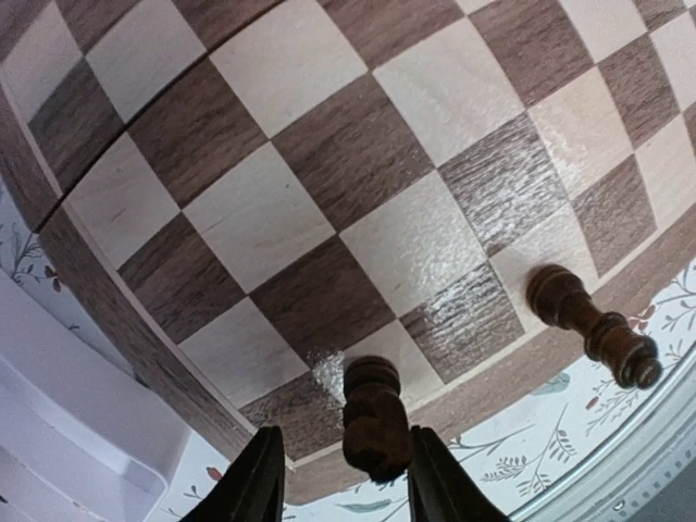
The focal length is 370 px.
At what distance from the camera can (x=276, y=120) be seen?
87 mm

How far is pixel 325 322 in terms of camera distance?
10.3 cm

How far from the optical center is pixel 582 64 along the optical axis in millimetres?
82

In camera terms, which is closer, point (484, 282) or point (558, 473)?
point (484, 282)

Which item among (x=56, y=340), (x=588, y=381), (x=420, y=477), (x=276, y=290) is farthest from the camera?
(x=588, y=381)

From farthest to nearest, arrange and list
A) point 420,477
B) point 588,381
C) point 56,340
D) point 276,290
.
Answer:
point 588,381 > point 56,340 > point 276,290 > point 420,477

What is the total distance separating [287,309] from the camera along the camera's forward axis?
10.2 cm

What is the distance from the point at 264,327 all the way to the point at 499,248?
0.230 feet

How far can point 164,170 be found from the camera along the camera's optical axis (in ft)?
0.295

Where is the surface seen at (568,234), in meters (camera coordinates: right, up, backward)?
(0.066, 0.006, -0.096)

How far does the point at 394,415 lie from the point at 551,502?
7.13 inches

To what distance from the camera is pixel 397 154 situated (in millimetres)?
90

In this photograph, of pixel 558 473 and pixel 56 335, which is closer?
pixel 56 335

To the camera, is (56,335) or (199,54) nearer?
(199,54)

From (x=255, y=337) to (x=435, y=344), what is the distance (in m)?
0.053

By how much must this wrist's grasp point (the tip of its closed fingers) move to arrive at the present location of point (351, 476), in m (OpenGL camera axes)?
(0.002, -0.031, -0.029)

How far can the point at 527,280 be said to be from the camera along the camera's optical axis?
0.100 m

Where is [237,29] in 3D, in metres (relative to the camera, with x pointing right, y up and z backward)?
(-0.027, 0.058, -0.080)

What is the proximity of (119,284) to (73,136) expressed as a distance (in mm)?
48

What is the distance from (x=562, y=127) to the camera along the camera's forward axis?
87mm

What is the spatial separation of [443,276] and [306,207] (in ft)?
0.136

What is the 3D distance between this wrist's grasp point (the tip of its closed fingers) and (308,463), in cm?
3.8

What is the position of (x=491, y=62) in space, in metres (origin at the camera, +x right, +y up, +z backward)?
(0.038, 0.050, -0.083)

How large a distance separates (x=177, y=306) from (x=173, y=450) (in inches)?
2.66

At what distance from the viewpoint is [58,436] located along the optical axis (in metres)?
0.147

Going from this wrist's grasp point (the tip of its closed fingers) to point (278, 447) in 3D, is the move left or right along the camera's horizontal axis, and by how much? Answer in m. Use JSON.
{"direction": "left", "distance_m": 0.018}

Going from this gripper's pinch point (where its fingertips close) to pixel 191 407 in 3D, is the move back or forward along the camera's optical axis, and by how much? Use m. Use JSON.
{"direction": "forward", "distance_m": 0.018}
